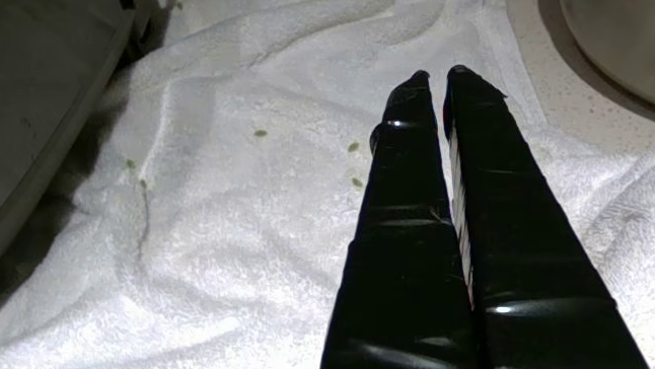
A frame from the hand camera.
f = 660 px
1. Tell me the distance between the white towel at (313, 5) and the spot at pixel (301, 349). I need it in centimeters.
27
2. What's the extra depth of the white towel at (313, 5) beyond the spot at pixel (590, 50), in centimeters?
8
3. Find out if the spot at pixel (607, 216) is farther than 43 cm from the camera
No.
